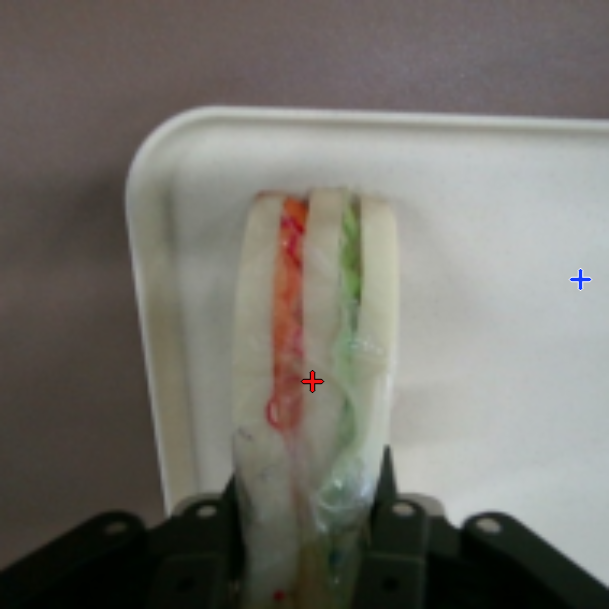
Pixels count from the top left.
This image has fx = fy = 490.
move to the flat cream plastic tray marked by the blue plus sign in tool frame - right 10.2 centimetres, up 5.9 centimetres and forward 4.2 centimetres
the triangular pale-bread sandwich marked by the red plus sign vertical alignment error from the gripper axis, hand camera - up 4.0 centimetres
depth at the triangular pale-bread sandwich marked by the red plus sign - 12.7 centimetres
